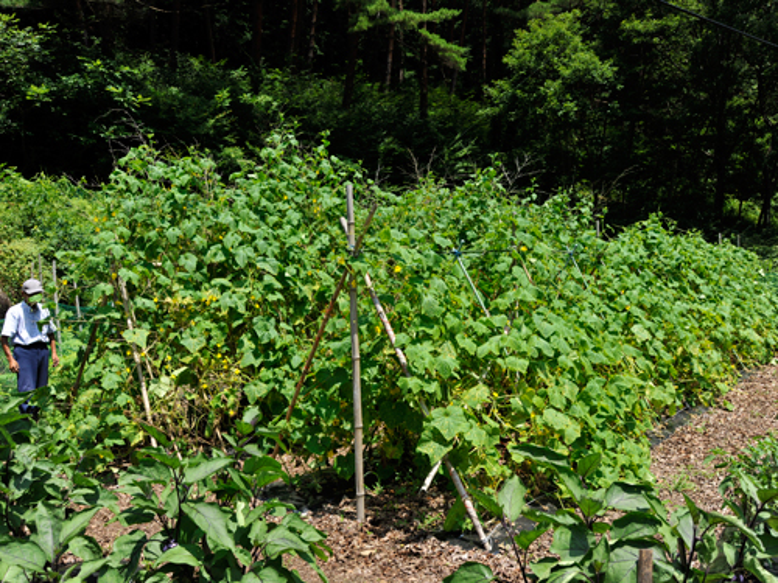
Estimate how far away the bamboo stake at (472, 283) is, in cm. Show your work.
Edge pixels: (455, 249), (488, 317)
Real span ≈ 43.1 cm
Span in the image = sqrt((488 - 455)^2 + (317 - 249)^2) = 76 px
Focal length ≈ 640 px
Depth = focal length * real span / span in the image = 640 * 43.1 / 76 = 362.9 cm
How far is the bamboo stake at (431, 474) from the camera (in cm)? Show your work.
Edge pixels: (439, 460), (421, 492)
Real span ≈ 19.2 cm
Span in the image = sqrt((439 - 421)^2 + (492 - 460)^2) = 37 px
Depth = focal length * real span / span in the image = 640 * 19.2 / 37 = 332.1 cm
